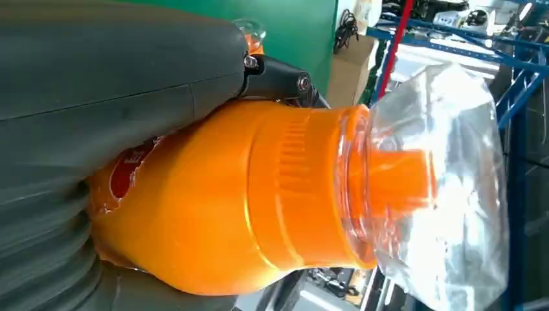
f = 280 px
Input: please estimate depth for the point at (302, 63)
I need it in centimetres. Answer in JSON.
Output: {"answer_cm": 66.2}
